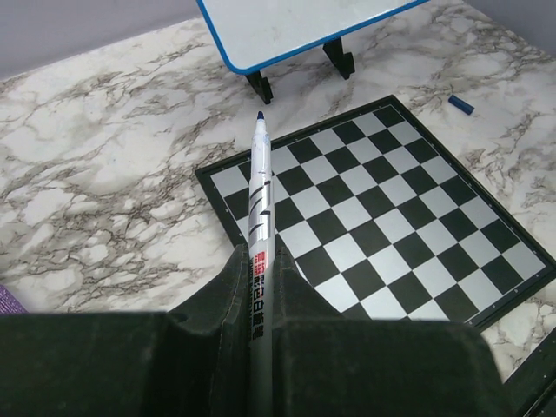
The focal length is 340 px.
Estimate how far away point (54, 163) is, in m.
0.438
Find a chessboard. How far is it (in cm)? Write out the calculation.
Location: (393, 232)
Endpoints: (296, 132), (485, 326)
Size in pixels = sqrt((485 - 296)^2 + (326 - 132)^2) = 271 px
Physical size ≈ 31.4 cm
Depth = focal length * physical size / size in pixels = 340 * 31.4 / 271 = 39.4 cm
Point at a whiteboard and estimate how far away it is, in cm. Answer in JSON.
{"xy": [257, 34], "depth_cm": 35.9}
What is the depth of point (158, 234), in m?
0.397
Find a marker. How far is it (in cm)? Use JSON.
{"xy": [261, 197], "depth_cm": 13.2}
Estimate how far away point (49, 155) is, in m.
0.444
